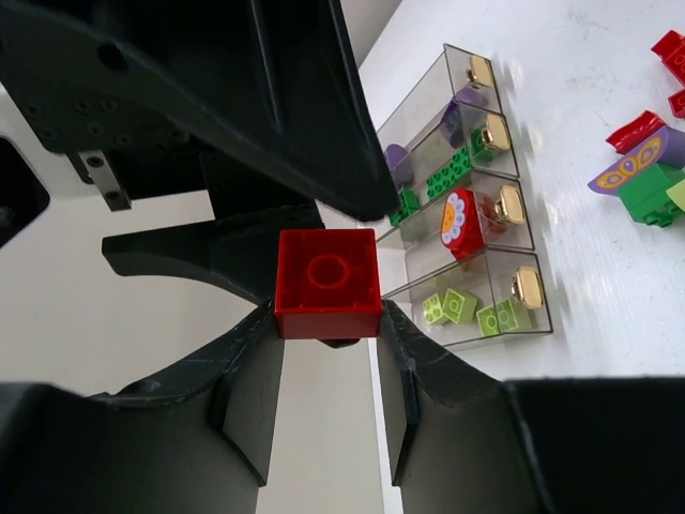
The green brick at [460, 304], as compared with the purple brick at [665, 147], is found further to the left in the image.
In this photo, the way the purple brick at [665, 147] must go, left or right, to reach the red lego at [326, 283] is left.
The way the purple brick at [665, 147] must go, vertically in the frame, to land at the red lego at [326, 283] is down.
